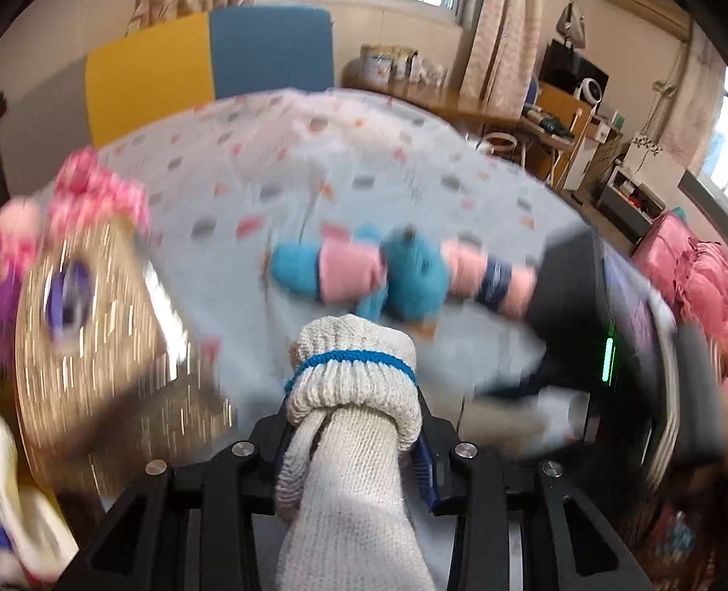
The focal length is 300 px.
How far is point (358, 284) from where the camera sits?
227 mm

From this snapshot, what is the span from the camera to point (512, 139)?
0.85 m

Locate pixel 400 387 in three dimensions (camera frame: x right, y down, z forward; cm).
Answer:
(1.1, 2.8, 8.8)

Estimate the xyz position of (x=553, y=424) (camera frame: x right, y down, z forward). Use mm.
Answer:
(158, 103, 192)

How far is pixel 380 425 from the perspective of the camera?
0.08 metres

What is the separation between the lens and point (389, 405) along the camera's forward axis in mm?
83

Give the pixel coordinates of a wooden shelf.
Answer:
[563, 118]

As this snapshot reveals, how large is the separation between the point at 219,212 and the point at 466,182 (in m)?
0.37

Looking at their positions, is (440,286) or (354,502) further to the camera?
(440,286)

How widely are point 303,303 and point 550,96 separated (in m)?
2.19

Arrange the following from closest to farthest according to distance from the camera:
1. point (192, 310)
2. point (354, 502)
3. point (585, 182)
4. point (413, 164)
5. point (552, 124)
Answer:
point (354, 502) → point (192, 310) → point (413, 164) → point (552, 124) → point (585, 182)

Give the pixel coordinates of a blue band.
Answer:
(354, 356)

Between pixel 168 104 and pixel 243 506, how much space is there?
89.9 centimetres

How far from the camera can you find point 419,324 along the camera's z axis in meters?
0.25

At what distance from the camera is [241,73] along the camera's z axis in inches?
23.66

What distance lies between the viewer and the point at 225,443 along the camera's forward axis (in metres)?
0.16

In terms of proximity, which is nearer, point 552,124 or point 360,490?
point 360,490

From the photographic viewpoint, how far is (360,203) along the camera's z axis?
1.169 ft

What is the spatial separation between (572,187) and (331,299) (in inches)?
91.53
